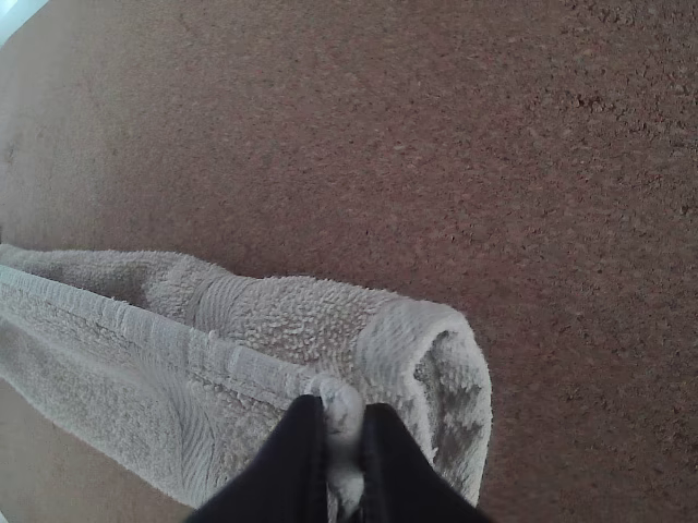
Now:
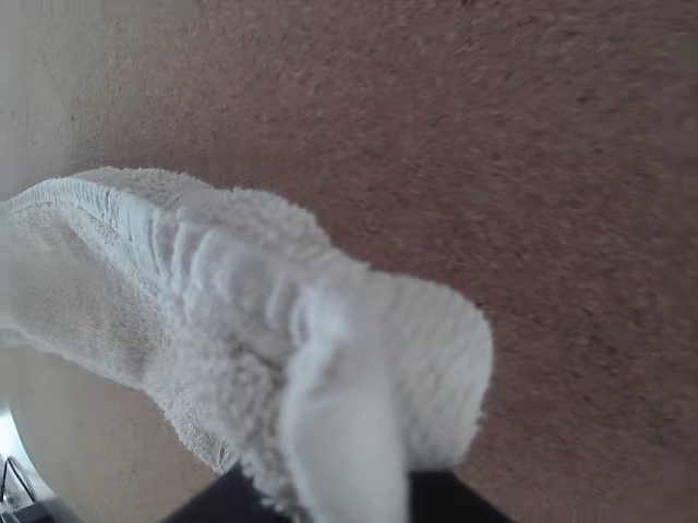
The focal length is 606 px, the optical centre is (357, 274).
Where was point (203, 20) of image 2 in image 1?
[294, 74]
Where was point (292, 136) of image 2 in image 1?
[382, 209]
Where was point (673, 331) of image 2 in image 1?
out of view
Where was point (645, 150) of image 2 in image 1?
out of view
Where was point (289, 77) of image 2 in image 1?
[388, 149]
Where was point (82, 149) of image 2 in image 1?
[121, 187]
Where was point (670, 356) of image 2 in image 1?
out of view
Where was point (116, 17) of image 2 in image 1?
[186, 55]
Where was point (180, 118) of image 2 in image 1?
[250, 172]
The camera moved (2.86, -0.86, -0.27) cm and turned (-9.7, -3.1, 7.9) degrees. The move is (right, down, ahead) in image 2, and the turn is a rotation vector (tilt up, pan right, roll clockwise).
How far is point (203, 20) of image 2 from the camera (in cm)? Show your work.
Same point in image 1: (294, 74)
Lens distortion: too large to triangulate
Depth by eye ≈ 17.3 cm
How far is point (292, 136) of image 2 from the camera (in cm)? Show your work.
Same point in image 1: (382, 209)
Lens distortion: small
Without the rotation = (382, 209) rotated by (9.7, 3.1, -7.9) degrees = (400, 97)
Disparity in x = 400 - 292 = 108 px
Pixels from centre = 400 - 357 = 43 px
Depth = (focal length · move right - pixels from centre · move ahead) / disparity = (606 · 2.86 - 43 · (-0.27)) / 108 = (1733.16 - (-11.61)) / 108 = 1744.77 / 108 = 16.2 cm
